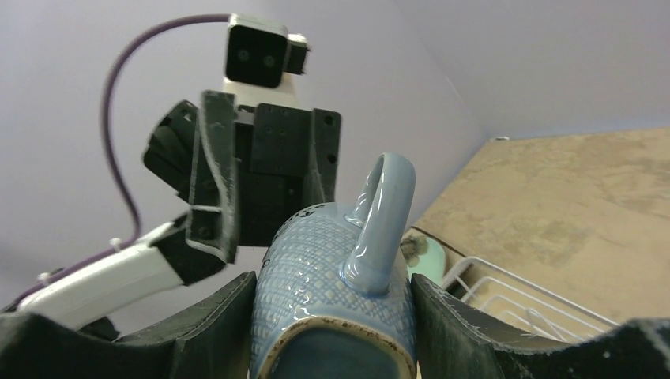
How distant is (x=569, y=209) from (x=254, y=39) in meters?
0.539

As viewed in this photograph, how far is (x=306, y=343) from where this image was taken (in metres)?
0.090

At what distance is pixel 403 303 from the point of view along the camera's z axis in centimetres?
10.4

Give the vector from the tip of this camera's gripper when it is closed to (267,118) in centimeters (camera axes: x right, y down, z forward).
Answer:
(-4.8, -8.8, 9.0)

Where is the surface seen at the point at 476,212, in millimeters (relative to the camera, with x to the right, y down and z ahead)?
(279, 38, 708)

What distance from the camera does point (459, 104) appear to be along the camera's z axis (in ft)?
2.887

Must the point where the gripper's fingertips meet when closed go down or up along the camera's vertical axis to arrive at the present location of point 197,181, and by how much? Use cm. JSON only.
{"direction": "up", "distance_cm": 4.3}

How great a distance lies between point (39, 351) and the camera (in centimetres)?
4.0

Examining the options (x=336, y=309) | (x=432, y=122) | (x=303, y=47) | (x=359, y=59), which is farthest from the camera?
(x=432, y=122)

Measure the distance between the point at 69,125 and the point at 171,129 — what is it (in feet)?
1.550

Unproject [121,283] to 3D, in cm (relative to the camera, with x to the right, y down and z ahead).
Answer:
(-22.5, 9.1, 34.7)

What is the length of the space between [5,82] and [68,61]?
0.322 ft

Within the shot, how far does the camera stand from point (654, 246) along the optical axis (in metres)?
0.410

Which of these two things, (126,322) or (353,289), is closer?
(353,289)

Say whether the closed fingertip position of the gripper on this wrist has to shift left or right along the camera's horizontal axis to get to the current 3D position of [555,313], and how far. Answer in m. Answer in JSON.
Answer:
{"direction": "right", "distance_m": 0.277}

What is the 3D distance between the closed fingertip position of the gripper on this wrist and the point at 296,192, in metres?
0.107

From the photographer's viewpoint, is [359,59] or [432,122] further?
[432,122]

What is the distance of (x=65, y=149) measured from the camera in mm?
609

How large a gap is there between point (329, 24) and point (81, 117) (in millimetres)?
520

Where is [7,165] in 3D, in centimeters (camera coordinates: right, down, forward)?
(-57.6, -4.9, 58.4)

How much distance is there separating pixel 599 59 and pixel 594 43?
0.029 metres

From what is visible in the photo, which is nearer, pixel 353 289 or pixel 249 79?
pixel 353 289

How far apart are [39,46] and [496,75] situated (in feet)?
2.833

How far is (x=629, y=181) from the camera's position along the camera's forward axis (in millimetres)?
501

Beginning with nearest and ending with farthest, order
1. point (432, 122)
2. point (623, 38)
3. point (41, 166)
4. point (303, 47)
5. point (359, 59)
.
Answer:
point (303, 47) → point (623, 38) → point (41, 166) → point (359, 59) → point (432, 122)

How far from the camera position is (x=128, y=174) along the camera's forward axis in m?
0.645

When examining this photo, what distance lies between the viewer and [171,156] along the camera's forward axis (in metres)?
0.294
